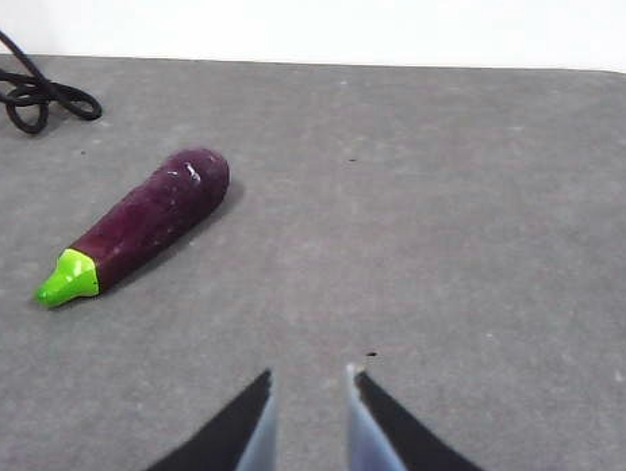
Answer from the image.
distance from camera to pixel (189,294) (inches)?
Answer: 13.7 in
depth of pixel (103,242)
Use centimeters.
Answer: 34.3 cm
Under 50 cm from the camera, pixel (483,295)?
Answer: Yes
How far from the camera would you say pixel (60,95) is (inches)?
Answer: 22.1 in
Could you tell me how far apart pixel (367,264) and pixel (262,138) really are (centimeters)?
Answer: 21.4 cm
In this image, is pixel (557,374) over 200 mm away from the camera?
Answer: Yes
